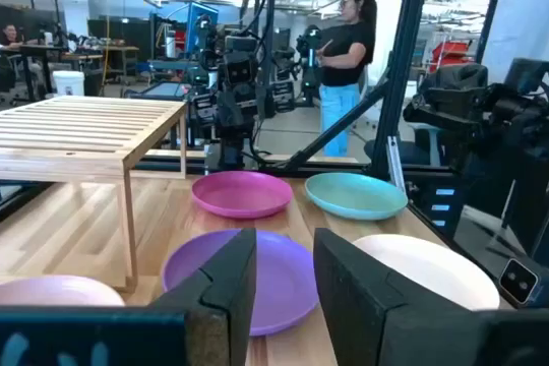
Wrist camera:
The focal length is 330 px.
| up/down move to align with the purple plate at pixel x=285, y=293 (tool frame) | 8.3 inches down |
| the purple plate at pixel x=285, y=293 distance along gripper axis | 9.6 inches |
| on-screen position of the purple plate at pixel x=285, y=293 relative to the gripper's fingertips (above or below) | below |
